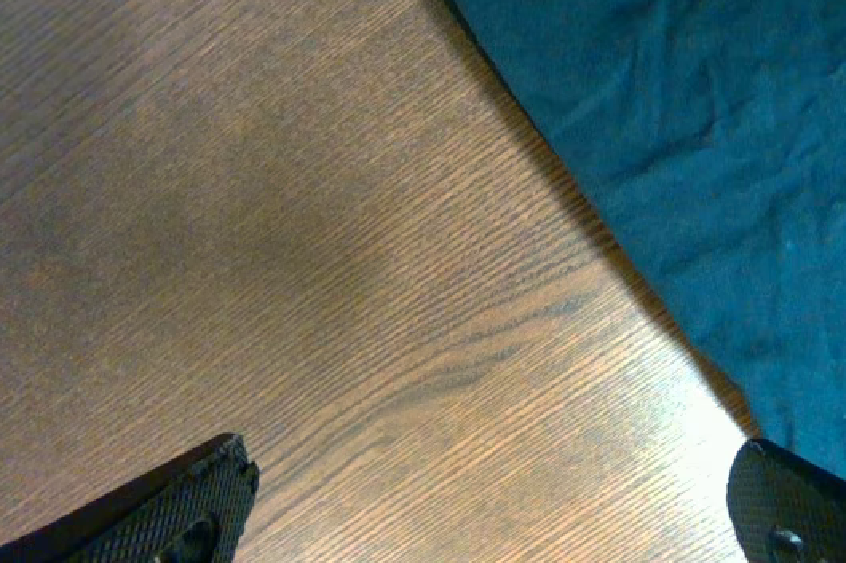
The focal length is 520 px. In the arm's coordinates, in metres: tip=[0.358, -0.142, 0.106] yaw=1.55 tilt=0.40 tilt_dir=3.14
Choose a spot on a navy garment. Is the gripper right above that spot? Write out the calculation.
Navy garment: pixel (770, 123)
Where the gripper would land: (492, 351)
Gap right in the image: about 0.099 m
Gap up in the image: about 0.087 m
Image right, in the arm's axes = (cos(yaw), sin(yaw)) = (cos(1.55), sin(1.55)) = (0.021, 1.000)
Image up, in the arm's axes = (-sin(yaw), cos(yaw)) = (-1.000, 0.021)
Move = gap right * image right + gap up * image up = 0.099 * (0.021, 1.000) + 0.087 * (-1.000, 0.021) = (-0.085, 0.101) m
Goal = tip + move = (0.358, -0.142) + (-0.085, 0.101) = (0.273, -0.041) m
Length of the move = sqrt((-0.085)^2 + 0.101^2) = 0.132 m
Lined up (within 0.02 m)? 0.132 >= 0.02, so no
